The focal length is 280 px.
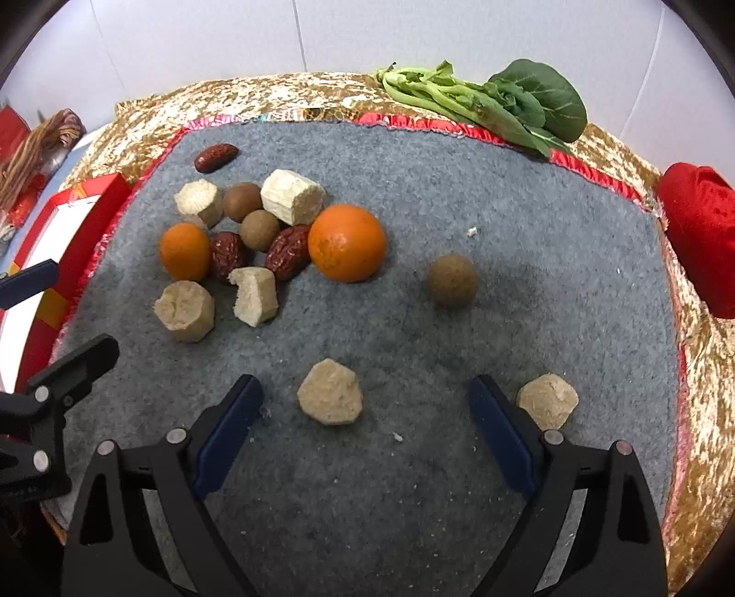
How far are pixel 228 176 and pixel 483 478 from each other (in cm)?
19.9

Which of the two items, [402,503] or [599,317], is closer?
[402,503]

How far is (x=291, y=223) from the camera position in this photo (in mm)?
121

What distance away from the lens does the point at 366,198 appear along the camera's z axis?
0.132 metres

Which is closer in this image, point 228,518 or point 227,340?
point 228,518

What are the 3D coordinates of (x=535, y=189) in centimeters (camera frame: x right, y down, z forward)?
(9.1, -6.1, 12.3)

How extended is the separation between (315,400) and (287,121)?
0.174 m

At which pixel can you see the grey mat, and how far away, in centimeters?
[528,276], 11.1 centimeters

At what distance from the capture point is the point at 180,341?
10.8 centimetres

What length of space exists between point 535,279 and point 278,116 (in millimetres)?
189

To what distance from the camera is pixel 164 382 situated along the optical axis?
0.098 metres

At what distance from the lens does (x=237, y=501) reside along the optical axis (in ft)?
0.254

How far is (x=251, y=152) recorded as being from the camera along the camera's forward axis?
152mm

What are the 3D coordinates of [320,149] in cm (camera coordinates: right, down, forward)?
(-2.6, -9.0, 14.7)

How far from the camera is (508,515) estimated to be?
0.242 ft

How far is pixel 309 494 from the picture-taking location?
80mm

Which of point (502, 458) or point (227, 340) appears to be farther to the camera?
point (227, 340)

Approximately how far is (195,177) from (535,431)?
0.217m
